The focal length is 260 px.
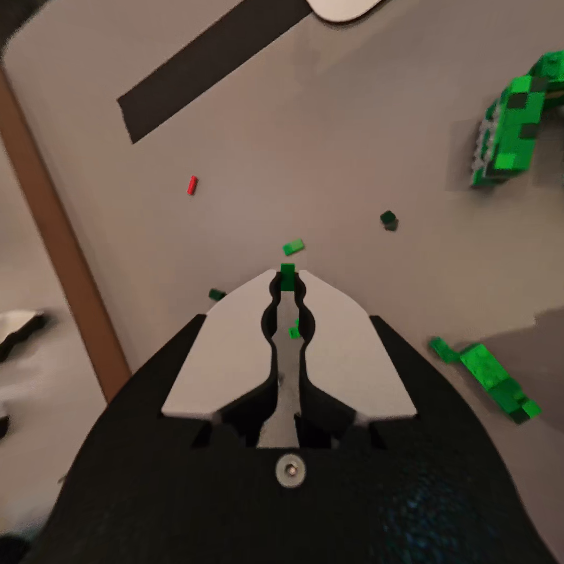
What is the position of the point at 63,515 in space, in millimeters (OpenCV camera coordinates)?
(-40, 43, 46)

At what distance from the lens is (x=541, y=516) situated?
15.4cm

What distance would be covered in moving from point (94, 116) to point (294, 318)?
273mm

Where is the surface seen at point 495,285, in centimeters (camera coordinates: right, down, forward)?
(14.4, 0.3, 17.0)

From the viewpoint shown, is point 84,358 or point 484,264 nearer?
point 484,264

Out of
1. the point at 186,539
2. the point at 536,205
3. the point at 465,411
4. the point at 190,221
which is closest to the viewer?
the point at 186,539

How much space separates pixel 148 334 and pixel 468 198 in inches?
10.87

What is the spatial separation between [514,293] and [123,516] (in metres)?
0.222

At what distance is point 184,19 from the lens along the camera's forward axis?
0.240 meters

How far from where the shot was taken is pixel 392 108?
19.3 centimetres

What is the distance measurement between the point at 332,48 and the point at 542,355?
266mm

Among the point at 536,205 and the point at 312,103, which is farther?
the point at 312,103

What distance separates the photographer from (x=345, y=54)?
0.669ft

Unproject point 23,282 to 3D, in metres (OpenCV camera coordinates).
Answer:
(-0.226, 0.002, 0.231)

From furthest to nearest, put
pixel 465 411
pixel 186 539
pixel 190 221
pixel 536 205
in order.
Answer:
pixel 190 221 > pixel 536 205 > pixel 465 411 > pixel 186 539

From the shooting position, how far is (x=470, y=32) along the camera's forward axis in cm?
18.3

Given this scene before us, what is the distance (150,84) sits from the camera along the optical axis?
245 mm

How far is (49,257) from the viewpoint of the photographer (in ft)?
0.740

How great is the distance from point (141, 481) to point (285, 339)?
0.521 ft

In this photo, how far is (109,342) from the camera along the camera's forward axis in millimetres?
233

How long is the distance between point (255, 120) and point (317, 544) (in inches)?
9.92

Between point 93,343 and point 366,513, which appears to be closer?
point 366,513

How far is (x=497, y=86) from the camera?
17.7 cm
